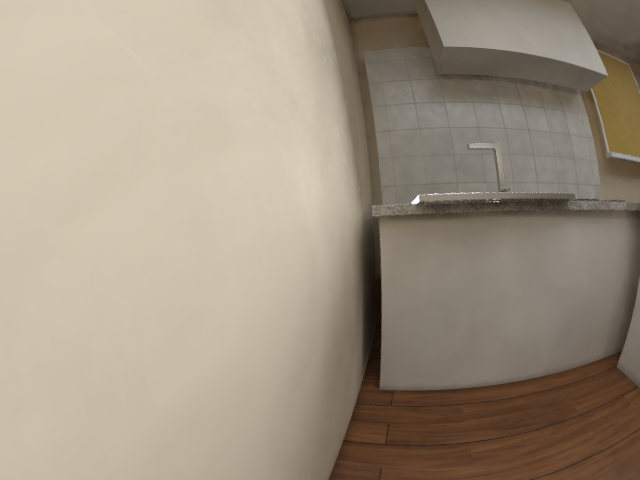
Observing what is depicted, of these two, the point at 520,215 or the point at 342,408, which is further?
the point at 520,215

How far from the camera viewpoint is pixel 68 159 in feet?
0.295

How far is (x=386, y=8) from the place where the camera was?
1401mm

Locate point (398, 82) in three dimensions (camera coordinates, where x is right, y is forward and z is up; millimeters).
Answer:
(574, 1477, 1152)

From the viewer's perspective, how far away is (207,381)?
201 mm

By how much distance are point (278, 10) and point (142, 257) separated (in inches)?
21.51

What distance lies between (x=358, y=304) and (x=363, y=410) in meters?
0.502

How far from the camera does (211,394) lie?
7.96 inches

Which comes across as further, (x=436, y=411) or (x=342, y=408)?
(x=436, y=411)

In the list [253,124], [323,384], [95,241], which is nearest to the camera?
[95,241]

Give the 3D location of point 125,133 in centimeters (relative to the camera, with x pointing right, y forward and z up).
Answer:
(-14.6, 13.1, 8.0)

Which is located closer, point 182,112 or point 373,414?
point 182,112

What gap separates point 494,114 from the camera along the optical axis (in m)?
1.282

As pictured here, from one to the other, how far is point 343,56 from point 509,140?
4.139ft

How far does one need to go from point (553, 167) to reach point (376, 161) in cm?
141.0

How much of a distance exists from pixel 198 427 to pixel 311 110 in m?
0.630

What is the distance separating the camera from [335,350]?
656 mm

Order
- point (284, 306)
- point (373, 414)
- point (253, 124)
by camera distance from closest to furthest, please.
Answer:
point (253, 124) → point (284, 306) → point (373, 414)

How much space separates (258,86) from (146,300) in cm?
32.3

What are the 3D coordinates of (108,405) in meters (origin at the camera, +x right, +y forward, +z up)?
(-0.149, 0.098, -0.117)

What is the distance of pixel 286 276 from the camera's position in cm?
39.1

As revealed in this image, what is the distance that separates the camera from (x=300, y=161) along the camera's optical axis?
46.6 cm

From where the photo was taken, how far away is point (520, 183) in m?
1.281
